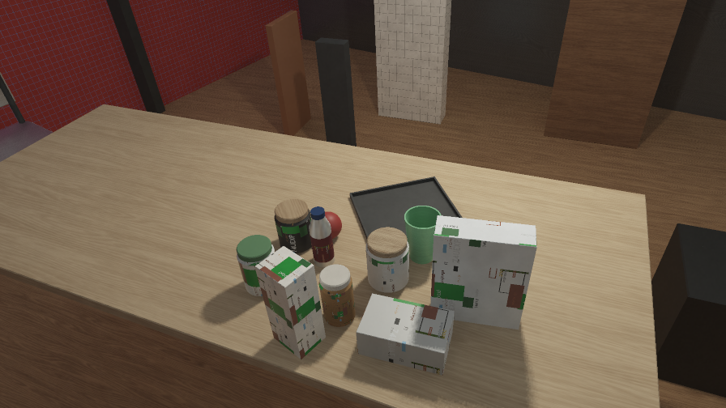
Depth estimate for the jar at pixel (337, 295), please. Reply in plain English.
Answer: 88.4 cm or so.
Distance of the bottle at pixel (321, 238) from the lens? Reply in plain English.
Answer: Roughly 102.6 cm.
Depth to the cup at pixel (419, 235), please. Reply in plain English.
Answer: It's roughly 100.9 cm from the lens.
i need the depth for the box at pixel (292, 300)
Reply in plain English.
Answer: The depth is 80.0 cm.
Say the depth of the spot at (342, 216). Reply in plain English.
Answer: 122.0 cm, roughly.
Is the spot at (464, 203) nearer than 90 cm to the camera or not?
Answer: no
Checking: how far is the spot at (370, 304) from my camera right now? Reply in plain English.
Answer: Somewhere near 90.2 cm.
